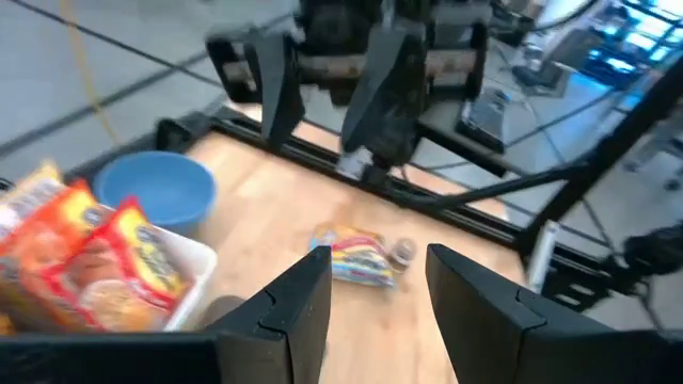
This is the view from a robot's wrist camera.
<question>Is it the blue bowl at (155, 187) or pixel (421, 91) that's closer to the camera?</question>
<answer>pixel (421, 91)</answer>
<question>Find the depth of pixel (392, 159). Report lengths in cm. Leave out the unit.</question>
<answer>72.9</answer>
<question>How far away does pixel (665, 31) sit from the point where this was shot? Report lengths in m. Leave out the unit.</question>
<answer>3.718</answer>
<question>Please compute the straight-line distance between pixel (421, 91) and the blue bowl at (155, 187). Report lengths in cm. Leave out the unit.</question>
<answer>46.8</answer>
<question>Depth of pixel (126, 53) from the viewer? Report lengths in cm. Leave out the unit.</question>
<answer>248.8</answer>
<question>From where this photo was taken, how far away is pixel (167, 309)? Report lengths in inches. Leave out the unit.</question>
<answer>15.4</answer>
